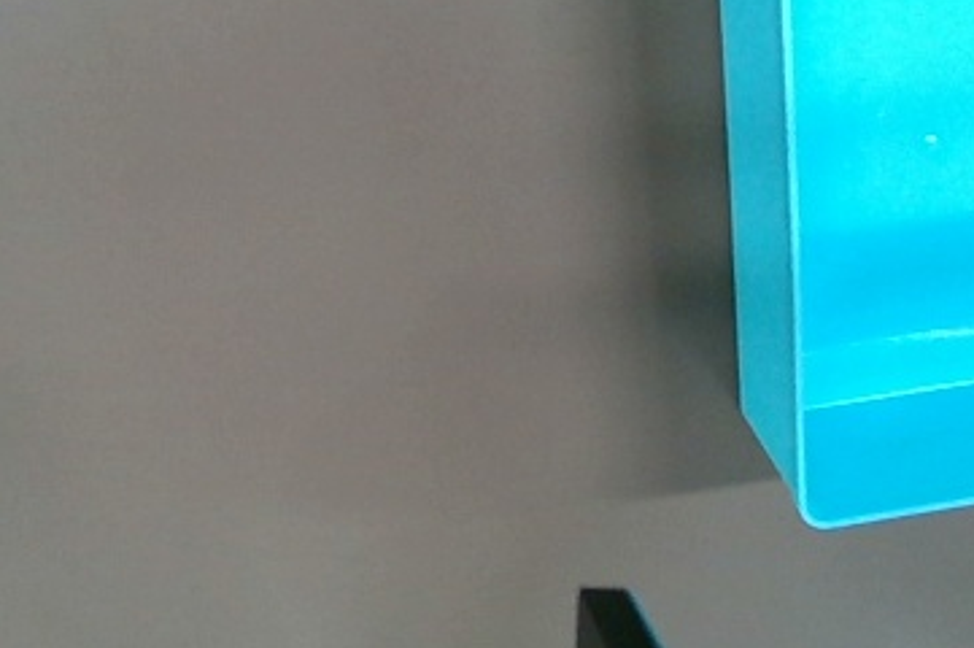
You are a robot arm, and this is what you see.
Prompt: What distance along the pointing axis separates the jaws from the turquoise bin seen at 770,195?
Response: Looks like 35.3 centimeters.

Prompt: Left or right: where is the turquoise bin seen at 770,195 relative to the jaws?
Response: Right, as far as I can tell.

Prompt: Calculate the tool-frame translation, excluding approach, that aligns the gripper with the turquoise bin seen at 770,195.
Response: The gripper should go 22.1 centimeters right and 3.4 centimeters up.

